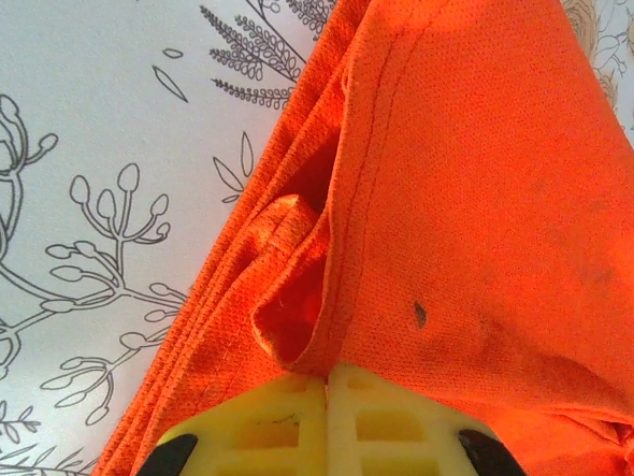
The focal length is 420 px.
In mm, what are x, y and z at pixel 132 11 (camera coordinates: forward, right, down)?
(79, -35, -44)

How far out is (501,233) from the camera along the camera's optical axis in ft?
0.518

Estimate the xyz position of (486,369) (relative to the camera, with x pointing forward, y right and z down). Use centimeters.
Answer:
(15.7, 6.4, 4.9)

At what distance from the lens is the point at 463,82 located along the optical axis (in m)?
0.120

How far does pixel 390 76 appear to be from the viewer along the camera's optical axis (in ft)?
0.341

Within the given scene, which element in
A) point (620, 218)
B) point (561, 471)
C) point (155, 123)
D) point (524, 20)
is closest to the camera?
point (155, 123)

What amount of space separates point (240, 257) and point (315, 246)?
0.019 meters

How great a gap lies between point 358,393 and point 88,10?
86mm

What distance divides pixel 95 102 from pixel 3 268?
3.6 centimetres

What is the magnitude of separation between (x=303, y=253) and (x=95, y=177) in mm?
45

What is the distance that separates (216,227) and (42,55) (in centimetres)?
4.7

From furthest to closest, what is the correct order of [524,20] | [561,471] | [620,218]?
1. [561,471]
2. [620,218]
3. [524,20]

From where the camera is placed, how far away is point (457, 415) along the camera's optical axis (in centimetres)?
6.8

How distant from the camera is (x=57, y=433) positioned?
93 mm

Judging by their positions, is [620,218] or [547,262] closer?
[547,262]

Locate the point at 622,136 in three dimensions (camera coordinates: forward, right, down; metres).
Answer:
(0.176, 0.131, -0.043)

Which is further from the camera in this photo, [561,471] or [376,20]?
[561,471]

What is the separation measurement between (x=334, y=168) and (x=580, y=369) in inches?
8.43

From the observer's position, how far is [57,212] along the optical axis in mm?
82

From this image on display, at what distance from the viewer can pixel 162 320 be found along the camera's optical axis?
0.100 meters

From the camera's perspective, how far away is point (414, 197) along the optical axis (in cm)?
12.4

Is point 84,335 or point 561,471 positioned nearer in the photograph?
point 84,335

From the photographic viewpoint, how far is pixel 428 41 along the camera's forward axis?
108 mm
